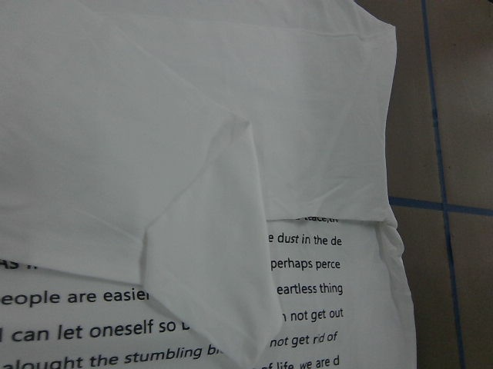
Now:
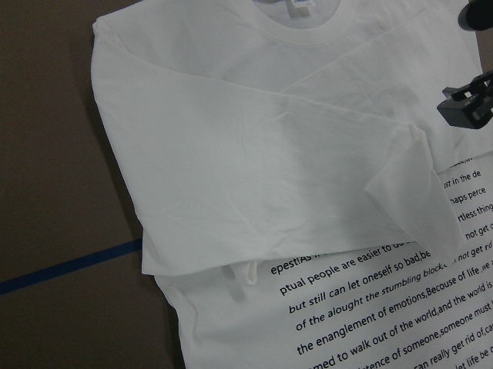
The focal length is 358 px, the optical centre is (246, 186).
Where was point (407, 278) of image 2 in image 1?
[173, 351]
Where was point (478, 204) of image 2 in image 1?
[324, 280]
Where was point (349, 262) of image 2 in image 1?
[85, 295]
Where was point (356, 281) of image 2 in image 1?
[76, 329]
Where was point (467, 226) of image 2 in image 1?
[297, 303]
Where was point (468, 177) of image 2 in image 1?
[325, 241]
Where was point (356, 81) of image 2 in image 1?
[222, 58]
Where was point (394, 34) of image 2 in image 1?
[298, 36]
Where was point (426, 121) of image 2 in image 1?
[295, 150]
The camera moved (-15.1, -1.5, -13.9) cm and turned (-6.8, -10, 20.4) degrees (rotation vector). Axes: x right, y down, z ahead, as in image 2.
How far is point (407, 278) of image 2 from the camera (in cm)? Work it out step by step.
In image 1: (173, 351)
Lens distortion: small
Without the rotation = (173, 351) rotated by (6.8, 10, -20.4) degrees = (288, 305)
Shift in x = 288 - 407 = -119 px
Pixels from centre = 288 - 246 = 42 px
Depth = (focal length · move right - pixels from centre · move ahead) / shift = (358 · (-15.1) - 42 · (-13.9)) / (-119) = (-5405.8 - (-583.8)) / (-119) = -4822 / (-119) = 40.5 cm
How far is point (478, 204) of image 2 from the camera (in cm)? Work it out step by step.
In image 1: (324, 280)
Lens distortion: small
Without the rotation = (324, 280) rotated by (6.8, 10, -20.4) degrees = (412, 195)
Shift in x = 412 - 478 = -66 px
Pixels from centre = 412 - 246 = 166 px
Depth = (focal length · move right - pixels from centre · move ahead) / shift = (358 · (-15.1) - 166 · (-13.9)) / (-66) = (-5405.8 - (-2307.4)) / (-66) = -3098.4 / (-66) = 46.9 cm
